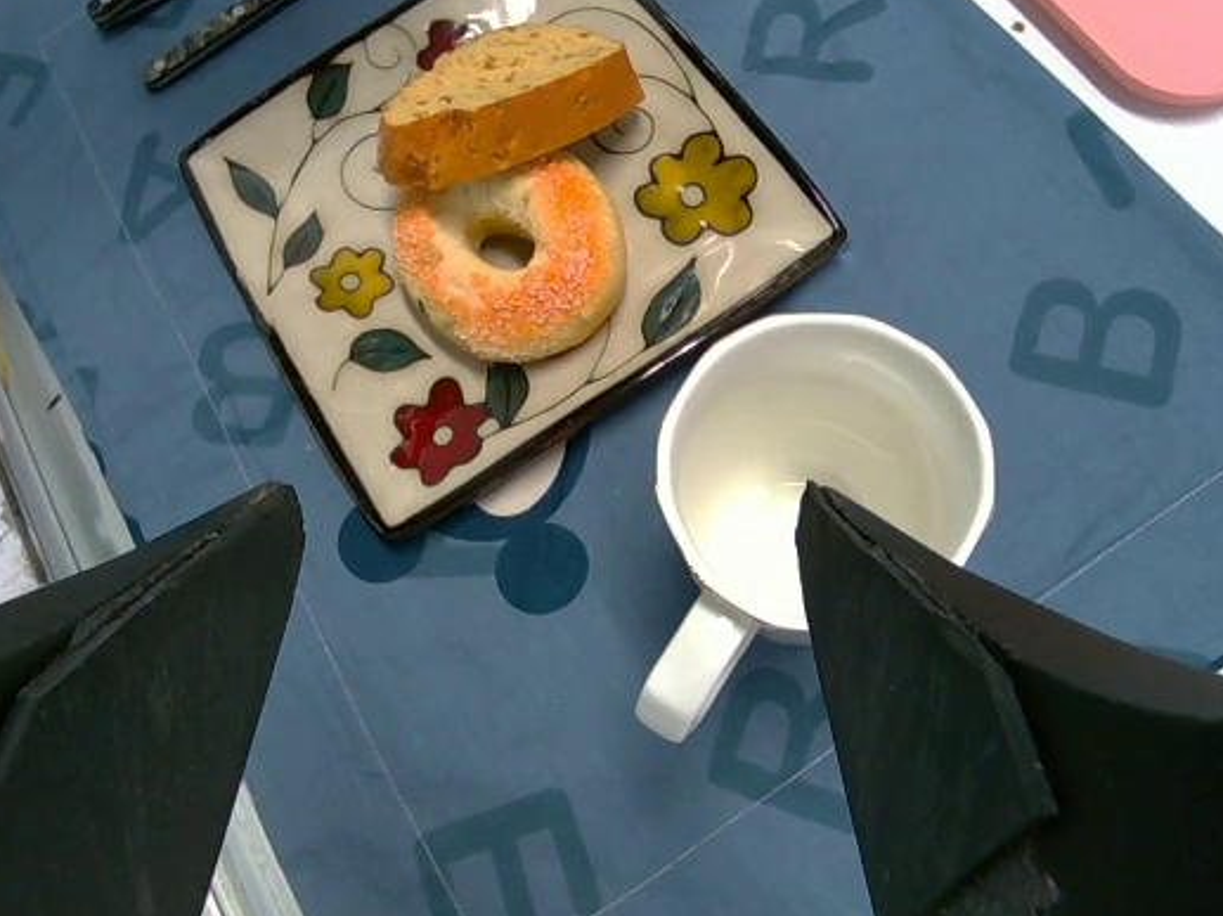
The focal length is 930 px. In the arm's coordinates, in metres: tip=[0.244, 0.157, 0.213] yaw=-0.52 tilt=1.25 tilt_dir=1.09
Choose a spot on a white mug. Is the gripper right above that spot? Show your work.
White mug: pixel (831, 401)
Going straight down, the gripper lands at: (639, 645)
Offset right in the picture ≈ 0.063 m
Offset up in the picture ≈ 0.060 m
Picture right, in the arm's axes = (cos(yaw), sin(yaw)) = (cos(-0.52), sin(-0.52)) = (0.868, -0.497)
Picture up, in the arm's axes = (-sin(yaw), cos(yaw)) = (0.497, 0.868)
Move = offset right × picture right + offset up × picture up = 0.063 × (0.868, -0.497) + 0.060 × (0.497, 0.868) = (0.085, 0.021) m
Goal = tip + move = (0.244, 0.157) + (0.085, 0.021) = (0.329, 0.178) m
Distance to move = √(0.085² + 0.021²) = 0.088 m
Lined up (within 0.02 m)? 0.088 ≥ 0.02, so no
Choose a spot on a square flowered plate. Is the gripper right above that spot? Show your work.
Square flowered plate: pixel (426, 424)
Going straight down, the gripper lands at: (639, 645)
Offset right in the picture ≈ -0.080 m
Offset up in the picture ≈ 0.082 m
Picture right, in the arm's axes = (cos(yaw), sin(yaw)) = (cos(-0.52), sin(-0.52)) = (0.868, -0.497)
Picture up, in the arm's axes = (-sin(yaw), cos(yaw)) = (0.497, 0.868)
Move = offset right × picture right + offset up × picture up = -0.080 × (0.868, -0.497) + 0.082 × (0.497, 0.868) = (-0.029, 0.111) m
Goal = tip + move = (0.244, 0.157) + (-0.029, 0.111) = (0.215, 0.268) m
Distance to move = √((-0.029)² + 0.111²) = 0.115 m
Lined up (within 0.02 m)? 0.115 ≥ 0.02, so no
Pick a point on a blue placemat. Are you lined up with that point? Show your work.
Blue placemat: pixel (462, 787)
Going straight down, the gripper lands at: (639, 645)
Offset right in the picture ≈ -0.062 m
Offset up in the picture ≈ -0.048 m
Picture right, in the arm's axes = (cos(yaw), sin(yaw)) = (cos(-0.52), sin(-0.52)) = (0.868, -0.497)
Picture up, in the arm's axes = (-sin(yaw), cos(yaw)) = (0.497, 0.868)
Move = offset right × picture right + offset up × picture up = -0.062 × (0.868, -0.497) + (-0.048) × (0.497, 0.868) = (-0.078, -0.011) m
Goal = tip + move = (0.244, 0.157) + (-0.078, -0.011) = (0.166, 0.146) m
Distance to move = √((-0.078)² + (-0.011)²) = 0.079 m
Lined up (within 0.02 m)? 0.079 ≥ 0.02, so no
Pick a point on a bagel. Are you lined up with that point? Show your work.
Bagel: pixel (526, 313)
Going straight down, the gripper lands at: (639, 645)
Offset right in the picture ≈ -0.037 m
Offset up in the picture ≈ 0.113 m
Picture right, in the arm's axes = (cos(yaw), sin(yaw)) = (cos(-0.52), sin(-0.52)) = (0.868, -0.497)
Picture up, in the arm's axes = (-sin(yaw), cos(yaw)) = (0.497, 0.868)
Move = offset right × picture right + offset up × picture up = -0.037 × (0.868, -0.497) + 0.113 × (0.497, 0.868) = (0.024, 0.116) m
Goal = tip + move = (0.244, 0.157) + (0.024, 0.116) = (0.268, 0.273) m
Distance to move = √(0.024² + 0.116²) = 0.118 m
Lined up (within 0.02 m)? 0.118 ≥ 0.02, so no
